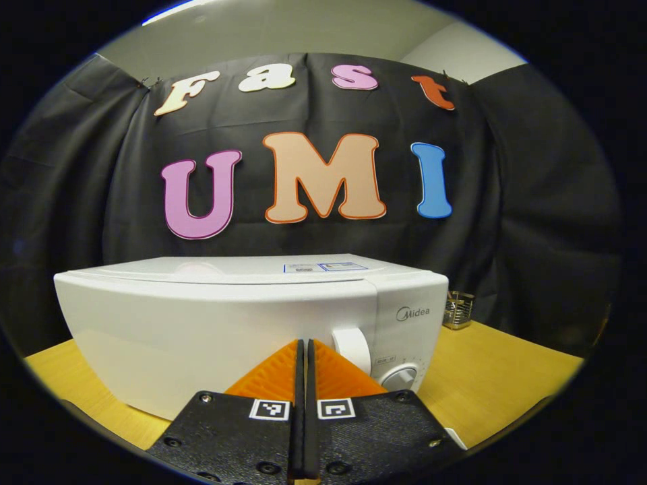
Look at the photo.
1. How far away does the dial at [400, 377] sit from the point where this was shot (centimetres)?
About 14.7 centimetres
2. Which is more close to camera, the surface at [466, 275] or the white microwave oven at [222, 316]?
The white microwave oven at [222, 316]
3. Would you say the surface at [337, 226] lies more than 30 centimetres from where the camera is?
Yes
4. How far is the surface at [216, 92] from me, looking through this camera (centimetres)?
About 57.7 centimetres
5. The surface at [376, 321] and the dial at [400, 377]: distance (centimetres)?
About 7.4 centimetres
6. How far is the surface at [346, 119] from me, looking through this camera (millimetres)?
About 589 millimetres
